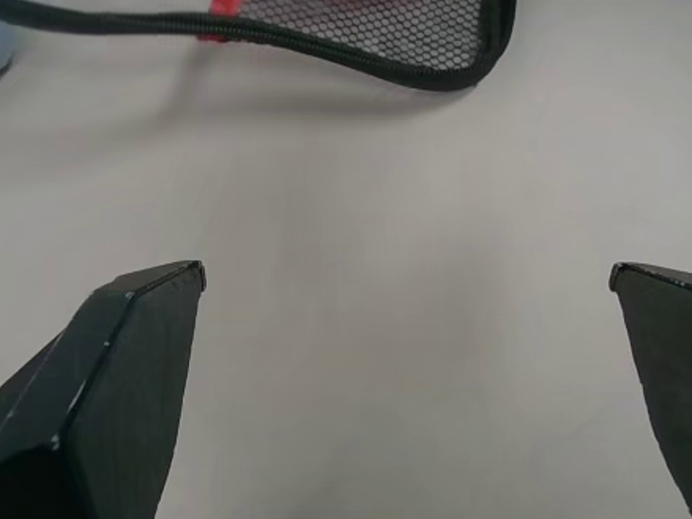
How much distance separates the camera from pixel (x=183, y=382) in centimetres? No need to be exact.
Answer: Approximately 9 cm.
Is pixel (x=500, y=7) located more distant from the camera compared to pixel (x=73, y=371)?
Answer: Yep.
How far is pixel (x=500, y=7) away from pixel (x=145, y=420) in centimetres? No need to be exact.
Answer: Approximately 23 cm.
